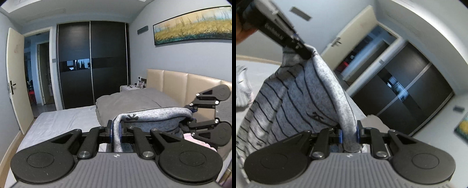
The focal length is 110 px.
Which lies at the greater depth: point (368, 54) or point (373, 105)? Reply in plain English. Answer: Point (368, 54) is deeper.
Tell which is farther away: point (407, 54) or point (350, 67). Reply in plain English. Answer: The farther one is point (350, 67).
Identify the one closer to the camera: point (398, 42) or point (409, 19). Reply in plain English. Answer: Point (409, 19), by the look of it.
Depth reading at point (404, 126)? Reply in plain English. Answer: Point (404, 126) sits about 2.21 m away.
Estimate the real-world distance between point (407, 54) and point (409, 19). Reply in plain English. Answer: Roughly 0.89 m in a straight line.
